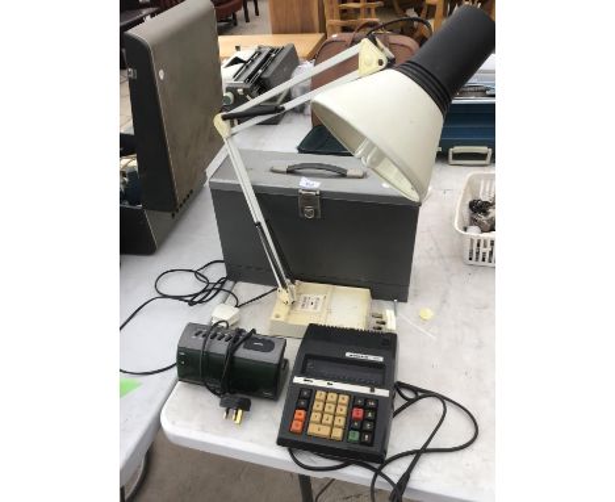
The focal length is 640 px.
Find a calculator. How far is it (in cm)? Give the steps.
Location: (341, 393)
Edges: (327, 454), (356, 330)
Size in pixels = sqrt((356 - 327)^2 + (454 - 330)^2) = 127 px
Real size: about 20.3 cm
Depth = focal length * real size / size in pixels = 640 * 20.3 / 127 = 102.3 cm
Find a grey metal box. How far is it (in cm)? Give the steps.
Location: (325, 239)
Edges: (212, 195), (411, 250)
Size in pixels = sqrt((411 - 212)^2 + (250 - 195)^2) = 206 px
Real size: about 38.7 cm
Depth = focal length * real size / size in pixels = 640 * 38.7 / 206 = 120.2 cm
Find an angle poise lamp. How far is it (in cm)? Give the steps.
Location: (372, 137)
Edges: (272, 334), (464, 5)
Size in pixels = sqrt((464 - 272)^2 + (334 - 5)^2) = 381 px
Real size: about 48.8 cm
Depth = focal length * real size / size in pixels = 640 * 48.8 / 381 = 82.0 cm
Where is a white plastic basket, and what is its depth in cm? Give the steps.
Location: (461, 220)
Edges: (476, 172), (477, 264)
Size in pixels = sqrt((477 - 476)^2 + (264 - 172)^2) = 92 px
Real size: about 18.9 cm
Depth = focal length * real size / size in pixels = 640 * 18.9 / 92 = 131.5 cm
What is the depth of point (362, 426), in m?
0.99
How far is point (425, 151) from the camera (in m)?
0.80
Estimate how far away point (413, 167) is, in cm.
78.0
